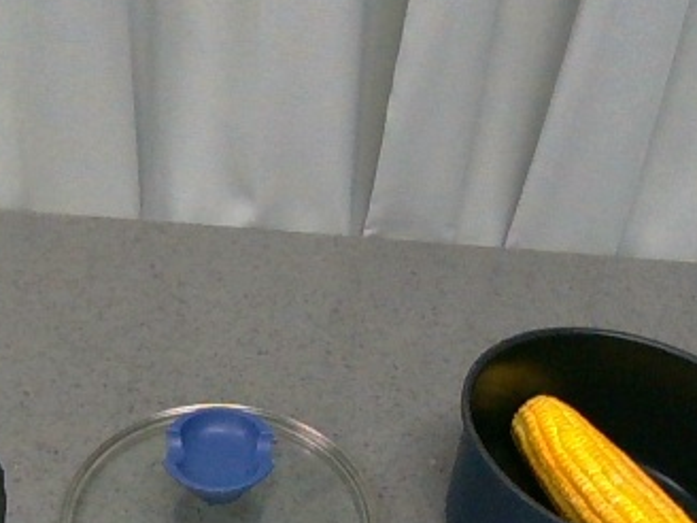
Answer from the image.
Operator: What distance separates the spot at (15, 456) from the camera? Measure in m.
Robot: 0.474 m
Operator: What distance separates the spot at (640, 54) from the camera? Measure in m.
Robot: 0.667 m
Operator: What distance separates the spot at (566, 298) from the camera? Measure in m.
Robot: 0.704 m
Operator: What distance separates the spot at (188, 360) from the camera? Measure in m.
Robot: 0.573 m
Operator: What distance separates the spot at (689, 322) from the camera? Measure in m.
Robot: 0.693 m
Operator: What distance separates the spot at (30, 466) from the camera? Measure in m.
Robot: 0.467 m
